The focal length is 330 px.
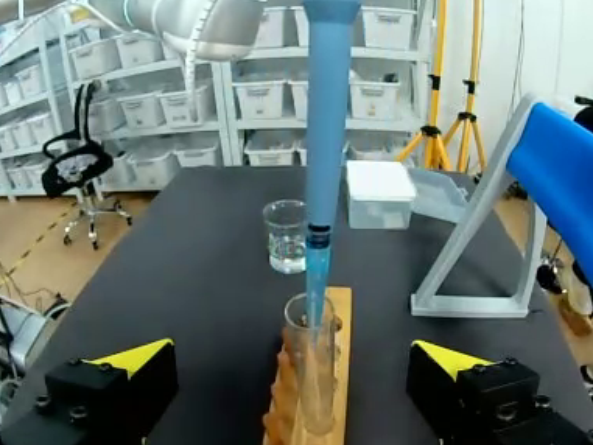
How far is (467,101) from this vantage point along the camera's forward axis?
5.465 feet

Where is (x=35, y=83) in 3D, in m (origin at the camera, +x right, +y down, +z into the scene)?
(-2.013, -1.092, 1.764)

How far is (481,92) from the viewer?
1.986 metres

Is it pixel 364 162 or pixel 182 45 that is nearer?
pixel 182 45

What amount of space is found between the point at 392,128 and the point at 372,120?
0.409ft

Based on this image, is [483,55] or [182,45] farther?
[483,55]

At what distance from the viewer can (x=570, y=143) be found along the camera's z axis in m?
0.163

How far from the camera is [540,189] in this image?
193mm

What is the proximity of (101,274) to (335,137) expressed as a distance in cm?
49.7

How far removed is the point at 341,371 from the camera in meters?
0.230

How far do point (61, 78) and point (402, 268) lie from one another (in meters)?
2.666

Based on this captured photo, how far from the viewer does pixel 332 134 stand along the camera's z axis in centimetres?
8.8

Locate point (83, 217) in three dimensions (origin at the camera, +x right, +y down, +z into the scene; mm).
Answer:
(-1540, -47, 2019)

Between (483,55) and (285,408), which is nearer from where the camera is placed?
(285,408)

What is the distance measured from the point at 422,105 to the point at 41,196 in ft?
11.082

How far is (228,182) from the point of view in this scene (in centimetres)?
69.4

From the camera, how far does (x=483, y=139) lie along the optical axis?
7.153 ft

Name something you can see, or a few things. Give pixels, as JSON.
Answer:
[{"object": "test tube", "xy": [315, 371]}]
